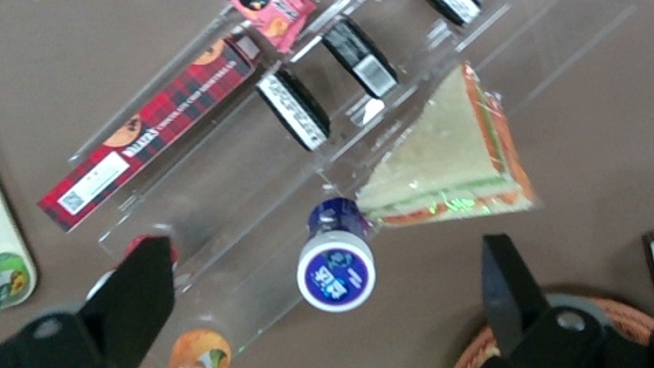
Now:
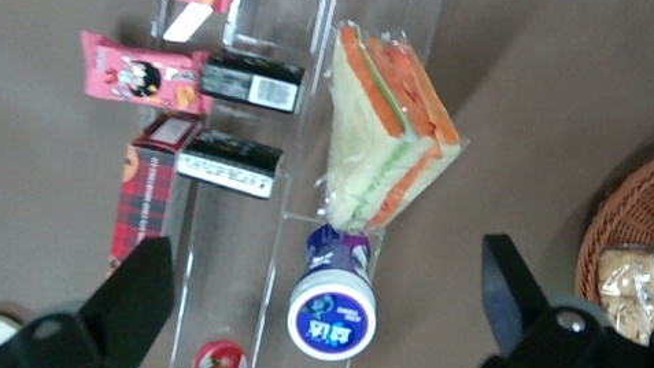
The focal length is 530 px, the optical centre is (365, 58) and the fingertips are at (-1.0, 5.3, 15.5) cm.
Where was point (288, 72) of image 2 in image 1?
[390, 67]
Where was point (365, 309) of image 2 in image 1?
[368, 281]
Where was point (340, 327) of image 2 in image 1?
[340, 284]
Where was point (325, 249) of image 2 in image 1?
[345, 217]
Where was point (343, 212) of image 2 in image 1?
[384, 198]
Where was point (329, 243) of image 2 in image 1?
[348, 215]
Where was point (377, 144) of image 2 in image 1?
[476, 167]
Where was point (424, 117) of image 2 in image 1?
[511, 167]
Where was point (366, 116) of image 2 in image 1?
[472, 141]
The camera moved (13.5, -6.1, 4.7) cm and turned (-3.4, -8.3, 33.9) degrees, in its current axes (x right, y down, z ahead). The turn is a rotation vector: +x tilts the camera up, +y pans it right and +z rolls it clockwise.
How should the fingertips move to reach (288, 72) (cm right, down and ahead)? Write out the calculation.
Match in image 1: (390, 67)
Lens distortion: small
Without the rotation = (390, 67) rotated by (3.4, 8.3, -33.9) degrees = (455, -1)
Shift in x = 455 - 288 = 167 px
Pixels from centre = 455 - 365 = 90 px
Depth = (focal length * move right - pixels from centre * move ahead) / shift = (530 * 13.5 - 90 * 4.7) / 167 = (7155 - 423) / 167 = 6732 / 167 = 40.3 cm
Right of the camera = (x - centre x) * depth / focal length = (288 - 365) * 40.3 / 530 = -5.9 cm
Down from the camera = (y - centre y) * depth / focal length = (72 - 58) * 40.3 / 530 = 1.1 cm
From the fingertips = (right, down, depth) - fingertips = (-5.9, 1.1, 40.3) - (-1.0, 5.3, 15.5) = (-4.9, -4.2, 24.8) cm
Between the fingers? no
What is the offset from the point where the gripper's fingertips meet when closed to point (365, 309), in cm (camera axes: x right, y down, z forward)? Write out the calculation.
Match in image 1: (368, 281)
Lens distortion: small
Without the rotation = (368, 281) rotated by (3.4, 8.3, -33.9) degrees = (557, 190)
Shift in x = 557 - 365 = 192 px
Pixels from centre = 557 - 365 = 192 px
Depth = (focal length * move right - pixels from centre * move ahead) / shift = (530 * 13.5 - 192 * 4.7) / 192 = (7155 - 902.4) / 192 = 6252.6 / 192 = 32.6 cm
Right of the camera: about 0.0 cm
Down from the camera: about 15.6 cm
From the fingertips = (right, down, depth) - fingertips = (0.0, 15.6, 32.6) - (-1.0, 5.3, 15.5) = (1.0, 10.3, 17.1) cm
Between the fingers? no
